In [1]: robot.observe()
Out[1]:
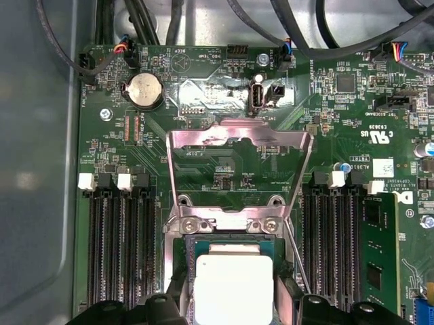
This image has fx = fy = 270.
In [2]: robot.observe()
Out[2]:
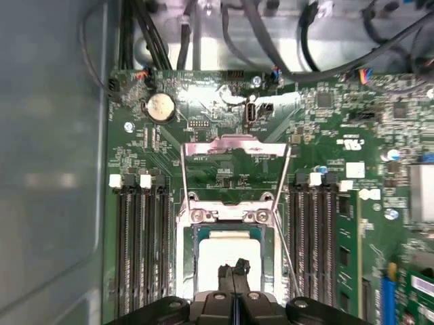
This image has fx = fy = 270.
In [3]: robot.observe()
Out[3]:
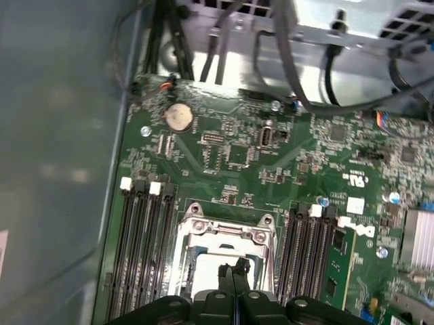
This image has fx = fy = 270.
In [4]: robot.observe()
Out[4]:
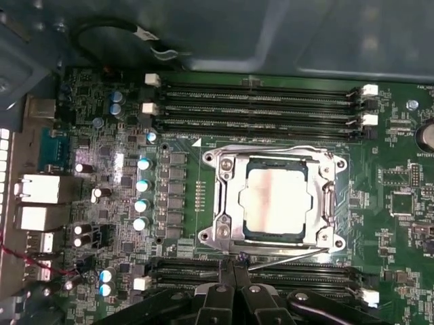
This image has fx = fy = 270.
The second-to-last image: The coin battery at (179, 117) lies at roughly 7.9 in from the camera.
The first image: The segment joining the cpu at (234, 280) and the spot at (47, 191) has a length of 4.2 in.
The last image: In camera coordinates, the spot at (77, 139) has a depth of 7.7 in.
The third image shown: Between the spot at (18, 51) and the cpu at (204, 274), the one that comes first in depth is the spot at (18, 51).
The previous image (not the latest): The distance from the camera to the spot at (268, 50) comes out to 8.8 in.
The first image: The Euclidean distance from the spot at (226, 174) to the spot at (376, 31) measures 5.8 in.
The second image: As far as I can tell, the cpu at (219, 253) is 7.4 in from the camera.
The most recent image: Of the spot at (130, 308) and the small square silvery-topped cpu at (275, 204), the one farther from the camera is the small square silvery-topped cpu at (275, 204).
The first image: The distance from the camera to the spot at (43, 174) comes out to 5.2 in.
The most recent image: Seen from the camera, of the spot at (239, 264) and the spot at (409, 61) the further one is the spot at (409, 61).
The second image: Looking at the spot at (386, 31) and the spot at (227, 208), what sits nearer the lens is the spot at (227, 208).
